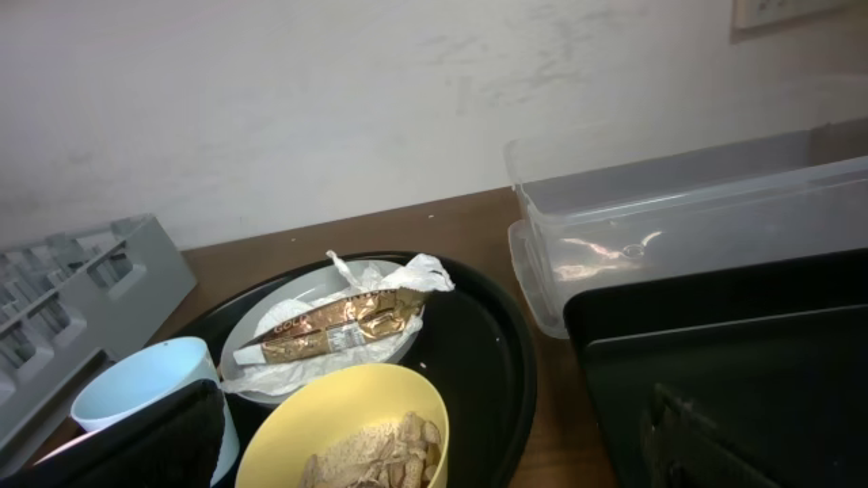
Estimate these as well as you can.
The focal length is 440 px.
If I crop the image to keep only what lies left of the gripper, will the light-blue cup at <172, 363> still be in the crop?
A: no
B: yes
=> B: yes
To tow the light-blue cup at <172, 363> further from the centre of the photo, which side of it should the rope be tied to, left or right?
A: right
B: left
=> B: left
